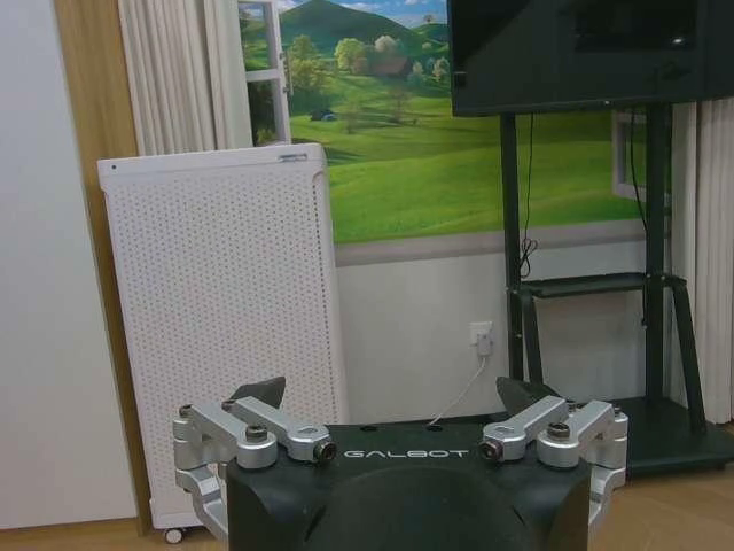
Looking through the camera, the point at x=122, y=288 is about 1.16 metres away.
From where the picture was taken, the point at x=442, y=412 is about 1.78 metres away.
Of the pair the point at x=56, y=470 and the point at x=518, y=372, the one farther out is the point at x=518, y=372.
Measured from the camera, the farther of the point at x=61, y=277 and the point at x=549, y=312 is the point at x=549, y=312.
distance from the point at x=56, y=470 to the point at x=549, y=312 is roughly 1.69 metres
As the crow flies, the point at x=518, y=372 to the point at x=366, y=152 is 0.96 metres.
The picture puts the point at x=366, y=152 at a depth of 1.63 metres.
